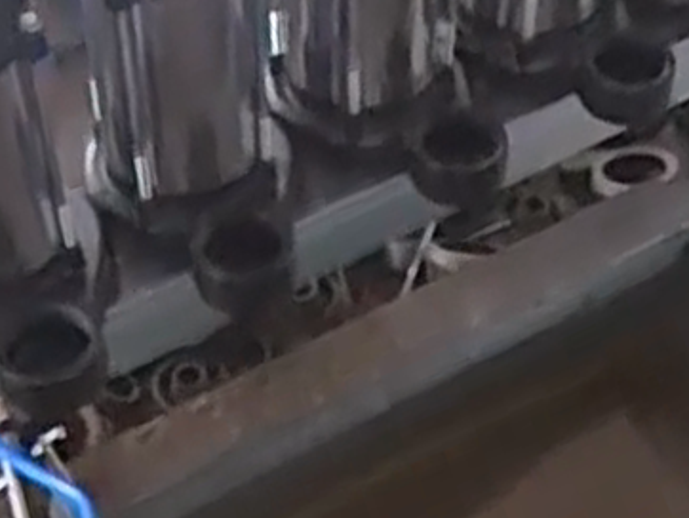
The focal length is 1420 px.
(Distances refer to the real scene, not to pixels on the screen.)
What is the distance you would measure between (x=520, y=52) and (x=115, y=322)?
0.29m

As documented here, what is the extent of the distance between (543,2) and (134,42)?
294mm

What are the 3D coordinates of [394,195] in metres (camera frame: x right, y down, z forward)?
(0.030, -0.038, 0.848)

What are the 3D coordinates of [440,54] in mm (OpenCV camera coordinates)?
(54, -116, 813)

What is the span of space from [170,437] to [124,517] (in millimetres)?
47

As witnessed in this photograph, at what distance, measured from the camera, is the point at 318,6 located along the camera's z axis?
0.77 m

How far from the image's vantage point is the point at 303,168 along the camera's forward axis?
0.82 metres

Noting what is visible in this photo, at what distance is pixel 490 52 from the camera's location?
0.87 metres

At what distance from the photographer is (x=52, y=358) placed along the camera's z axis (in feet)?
2.28

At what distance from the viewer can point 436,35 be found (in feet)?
2.63

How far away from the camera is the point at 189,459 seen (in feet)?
2.38

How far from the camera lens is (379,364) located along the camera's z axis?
2.496 feet

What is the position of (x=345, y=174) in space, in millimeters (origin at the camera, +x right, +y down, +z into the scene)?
(0, -49, 818)

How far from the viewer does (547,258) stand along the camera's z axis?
80.9cm

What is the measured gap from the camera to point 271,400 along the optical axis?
0.74 meters
